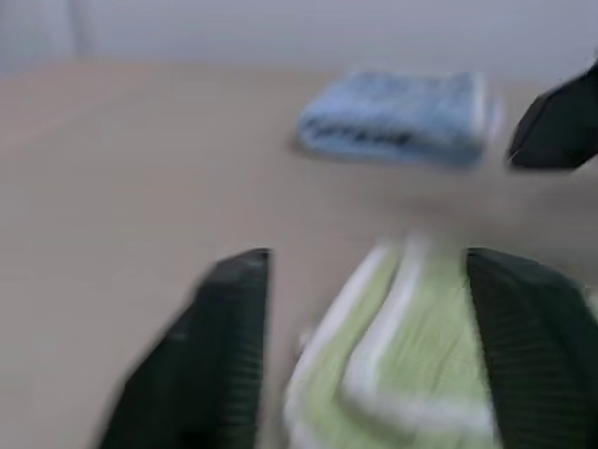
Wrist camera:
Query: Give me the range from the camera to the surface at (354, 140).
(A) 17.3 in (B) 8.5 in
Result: A
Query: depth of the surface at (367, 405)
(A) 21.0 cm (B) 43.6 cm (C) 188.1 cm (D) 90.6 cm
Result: A
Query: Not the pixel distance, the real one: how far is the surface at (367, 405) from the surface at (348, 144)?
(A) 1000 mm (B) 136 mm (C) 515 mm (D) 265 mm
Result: D
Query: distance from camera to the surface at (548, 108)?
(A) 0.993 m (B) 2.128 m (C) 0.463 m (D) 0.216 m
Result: D
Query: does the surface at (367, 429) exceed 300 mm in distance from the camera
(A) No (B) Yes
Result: A
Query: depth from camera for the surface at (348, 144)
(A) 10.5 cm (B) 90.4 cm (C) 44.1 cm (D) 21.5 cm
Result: C
